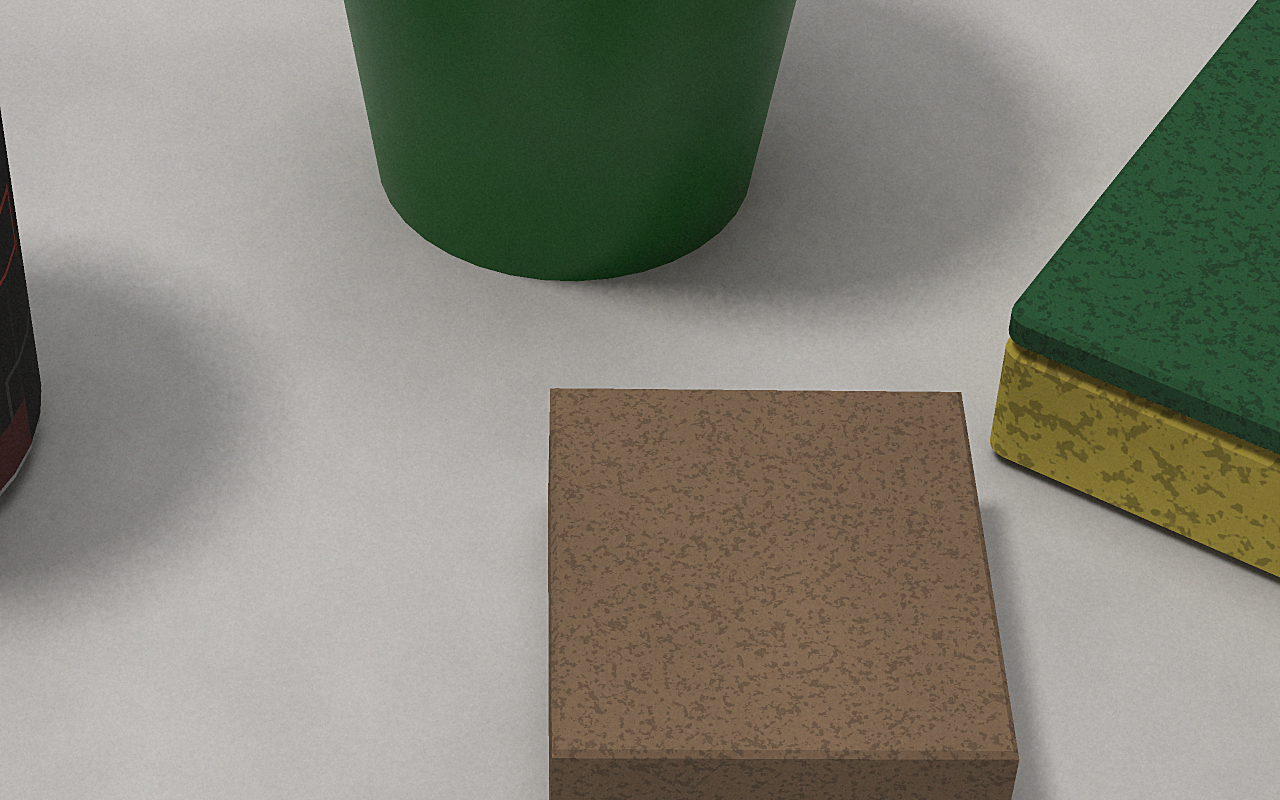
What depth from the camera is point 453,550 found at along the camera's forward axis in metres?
0.42

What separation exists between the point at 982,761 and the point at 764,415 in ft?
0.22

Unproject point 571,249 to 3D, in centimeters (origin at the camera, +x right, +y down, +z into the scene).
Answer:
(-1.1, -2.4, 45.9)

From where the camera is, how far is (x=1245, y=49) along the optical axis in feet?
1.54

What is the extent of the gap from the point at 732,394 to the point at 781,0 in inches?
2.73

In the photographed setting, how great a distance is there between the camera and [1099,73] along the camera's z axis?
51.2 cm

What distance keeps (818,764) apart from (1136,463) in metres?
0.09

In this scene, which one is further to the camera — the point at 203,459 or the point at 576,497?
the point at 203,459

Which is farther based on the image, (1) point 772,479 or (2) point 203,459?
(2) point 203,459

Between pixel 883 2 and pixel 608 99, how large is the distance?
108mm

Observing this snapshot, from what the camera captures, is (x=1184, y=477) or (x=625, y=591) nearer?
(x=625, y=591)

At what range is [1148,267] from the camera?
0.43 metres

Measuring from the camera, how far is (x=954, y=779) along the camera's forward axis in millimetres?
367

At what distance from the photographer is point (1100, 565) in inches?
16.66

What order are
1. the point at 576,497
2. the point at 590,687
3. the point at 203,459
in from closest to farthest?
the point at 590,687 → the point at 576,497 → the point at 203,459

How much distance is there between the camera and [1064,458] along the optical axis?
429 millimetres

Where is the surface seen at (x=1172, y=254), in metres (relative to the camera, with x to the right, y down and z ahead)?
(0.081, -0.022, 0.429)

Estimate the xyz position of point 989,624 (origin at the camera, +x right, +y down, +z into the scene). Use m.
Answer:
(0.047, 0.030, 0.380)

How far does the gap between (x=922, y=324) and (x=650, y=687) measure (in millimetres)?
113

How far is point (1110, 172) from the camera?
1.613 ft

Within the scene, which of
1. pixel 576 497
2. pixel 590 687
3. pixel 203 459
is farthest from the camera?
pixel 203 459

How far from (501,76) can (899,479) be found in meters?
0.09

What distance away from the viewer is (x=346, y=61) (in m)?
0.51
